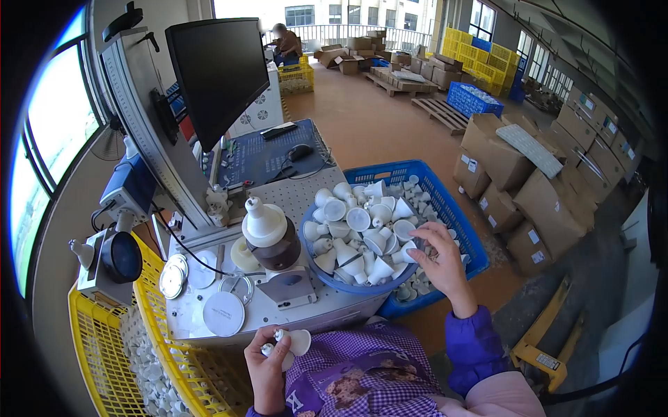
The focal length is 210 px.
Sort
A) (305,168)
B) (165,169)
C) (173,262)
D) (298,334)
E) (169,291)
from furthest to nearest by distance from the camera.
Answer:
1. (305,168)
2. (173,262)
3. (169,291)
4. (165,169)
5. (298,334)

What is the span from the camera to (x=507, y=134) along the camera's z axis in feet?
3.91

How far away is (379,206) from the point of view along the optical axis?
1.455 feet

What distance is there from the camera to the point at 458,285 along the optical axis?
289 mm

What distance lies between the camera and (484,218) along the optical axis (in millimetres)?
1663

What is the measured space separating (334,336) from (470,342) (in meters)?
0.50

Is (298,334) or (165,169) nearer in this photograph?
(298,334)

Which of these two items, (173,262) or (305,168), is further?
(305,168)

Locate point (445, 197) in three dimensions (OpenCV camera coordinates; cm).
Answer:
(48.4, -7.1, 88.7)

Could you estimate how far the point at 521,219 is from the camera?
121.8 cm

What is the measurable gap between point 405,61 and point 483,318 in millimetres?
7405

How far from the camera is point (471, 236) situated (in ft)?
2.46

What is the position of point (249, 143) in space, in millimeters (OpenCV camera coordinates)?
(-424, -329, 910)

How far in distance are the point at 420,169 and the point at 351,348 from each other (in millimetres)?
856

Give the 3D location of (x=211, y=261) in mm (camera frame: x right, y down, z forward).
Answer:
(-367, 139, 521)

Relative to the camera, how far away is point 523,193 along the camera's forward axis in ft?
3.78

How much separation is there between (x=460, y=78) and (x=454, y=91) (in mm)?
2060

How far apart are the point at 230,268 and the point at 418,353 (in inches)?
23.14

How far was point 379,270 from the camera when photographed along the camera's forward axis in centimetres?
38.5

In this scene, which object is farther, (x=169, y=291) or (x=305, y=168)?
(x=305, y=168)

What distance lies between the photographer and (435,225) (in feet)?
1.18

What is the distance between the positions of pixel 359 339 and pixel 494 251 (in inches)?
61.71

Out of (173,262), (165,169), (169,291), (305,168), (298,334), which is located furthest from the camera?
(305,168)
